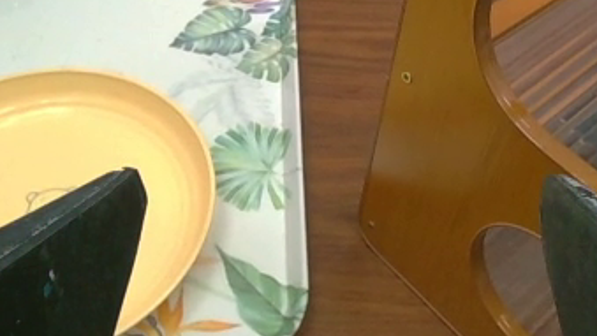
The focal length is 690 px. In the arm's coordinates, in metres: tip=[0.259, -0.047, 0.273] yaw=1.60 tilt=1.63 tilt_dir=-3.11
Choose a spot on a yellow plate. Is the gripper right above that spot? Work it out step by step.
Yellow plate: at (16, 180)
Where the gripper would land: below the image
Offset right in the image ≈ -0.186 m
Offset up in the image ≈ 0.168 m
Image right, in the arm's axes = (cos(yaw), sin(yaw)) = (cos(1.60), sin(1.60)) = (-0.029, 1.000)
Image up, in the arm's axes = (-sin(yaw), cos(yaw)) = (-1.000, -0.029)
Move = offset right × image right + offset up × image up = -0.186 × (-0.029, 1.000) + 0.168 × (-1.000, -0.029) = (-0.163, -0.191) m
Target = tip + move = (0.259, -0.047) + (-0.163, -0.191) = (0.096, -0.238) m
Length of the move = √((-0.163)² + (-0.191)²) = 0.251 m
Lined up (within 0.02 m)? 0.251 ≥ 0.02, so no
